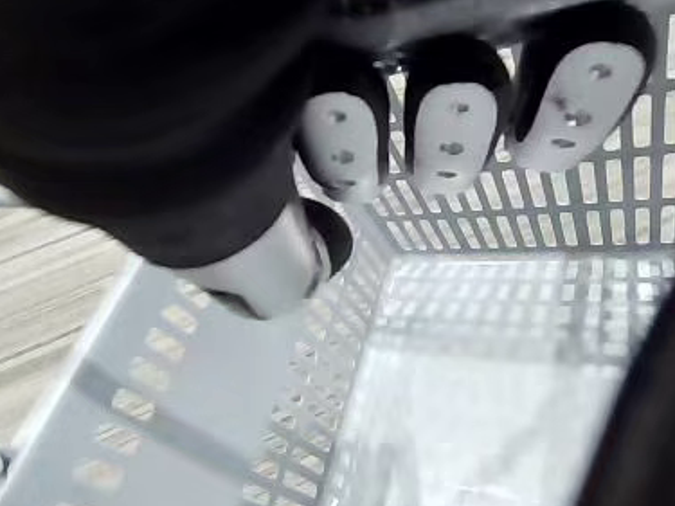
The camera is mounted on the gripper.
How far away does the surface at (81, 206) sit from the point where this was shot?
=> That's 7.2 centimetres.
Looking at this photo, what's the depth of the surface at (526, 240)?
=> Roughly 37.1 centimetres from the viewpoint.
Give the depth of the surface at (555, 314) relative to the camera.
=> Roughly 35.0 centimetres from the viewpoint.
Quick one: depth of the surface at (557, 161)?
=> Looks like 9.8 centimetres.
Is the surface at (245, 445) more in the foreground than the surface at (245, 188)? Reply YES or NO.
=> NO.
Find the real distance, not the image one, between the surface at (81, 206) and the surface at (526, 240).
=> I'd say 34.1 centimetres.
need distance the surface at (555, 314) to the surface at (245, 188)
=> Close to 31.7 centimetres.
